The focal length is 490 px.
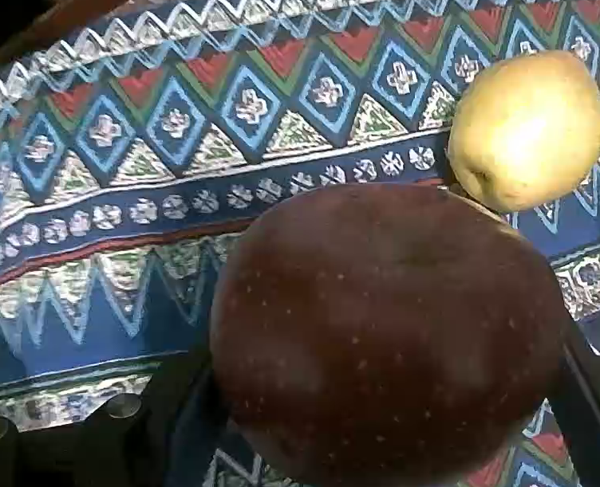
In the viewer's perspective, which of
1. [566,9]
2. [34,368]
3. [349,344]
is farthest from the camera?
[566,9]

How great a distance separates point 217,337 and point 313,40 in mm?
178

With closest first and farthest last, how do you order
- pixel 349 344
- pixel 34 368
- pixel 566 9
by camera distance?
pixel 349 344 → pixel 34 368 → pixel 566 9

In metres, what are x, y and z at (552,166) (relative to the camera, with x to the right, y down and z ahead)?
(0.093, -0.027, 0.162)

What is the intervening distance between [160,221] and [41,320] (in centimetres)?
7.0

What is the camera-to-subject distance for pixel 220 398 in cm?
9.6

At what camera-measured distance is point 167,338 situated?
188mm

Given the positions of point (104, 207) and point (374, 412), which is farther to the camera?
point (104, 207)

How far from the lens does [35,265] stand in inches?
7.64

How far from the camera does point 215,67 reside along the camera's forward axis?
0.218 meters

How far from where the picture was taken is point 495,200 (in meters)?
0.175

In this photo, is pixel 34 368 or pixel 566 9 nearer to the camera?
pixel 34 368

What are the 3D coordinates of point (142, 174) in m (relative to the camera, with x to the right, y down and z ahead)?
(-0.071, -0.029, 0.208)

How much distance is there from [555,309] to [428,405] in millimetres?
31

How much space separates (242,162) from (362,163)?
5.3cm

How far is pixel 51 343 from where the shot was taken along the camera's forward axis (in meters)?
0.187

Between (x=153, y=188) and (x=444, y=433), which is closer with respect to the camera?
(x=444, y=433)

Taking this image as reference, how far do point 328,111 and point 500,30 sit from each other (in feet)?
0.330

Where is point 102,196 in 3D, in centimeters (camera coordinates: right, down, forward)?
(-8.7, -1.8, 20.2)

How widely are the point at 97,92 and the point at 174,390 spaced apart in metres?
0.178

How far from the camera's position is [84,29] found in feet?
0.735

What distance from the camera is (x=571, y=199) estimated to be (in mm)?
208

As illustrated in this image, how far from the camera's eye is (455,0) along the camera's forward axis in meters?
0.217
